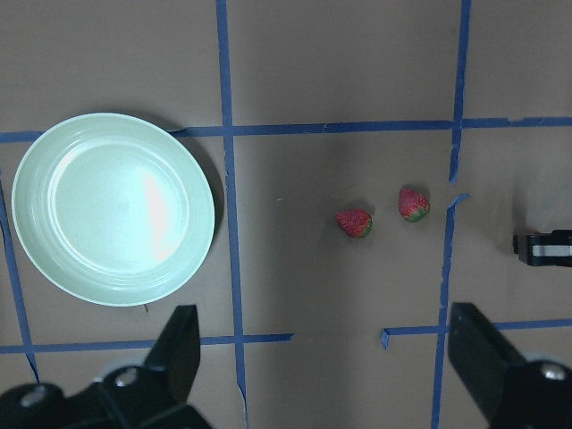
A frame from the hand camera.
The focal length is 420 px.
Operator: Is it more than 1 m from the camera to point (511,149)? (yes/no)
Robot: no
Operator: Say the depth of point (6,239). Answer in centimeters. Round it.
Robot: 44 cm
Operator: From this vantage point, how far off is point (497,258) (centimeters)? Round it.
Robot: 48 cm
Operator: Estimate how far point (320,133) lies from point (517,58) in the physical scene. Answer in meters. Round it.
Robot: 0.21 m
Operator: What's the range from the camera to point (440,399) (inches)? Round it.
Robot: 20 in
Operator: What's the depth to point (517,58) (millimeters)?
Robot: 423 mm
